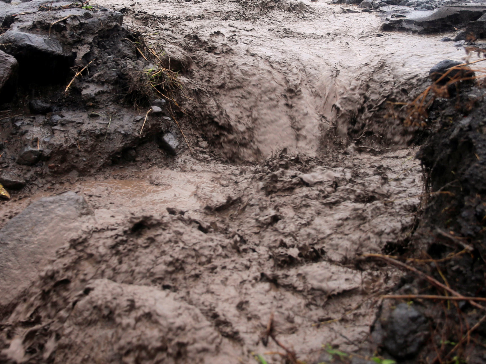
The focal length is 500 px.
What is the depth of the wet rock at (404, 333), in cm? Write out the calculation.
Edge pixels: (411, 304), (391, 355)
Actual size ≈ 19.1 cm
Size in the image = sqrt((411 - 391)^2 + (355 - 304)^2) = 55 px
Depth = focal length * actual size / size in the image = 500 * 19.1 / 55 = 173.6 cm
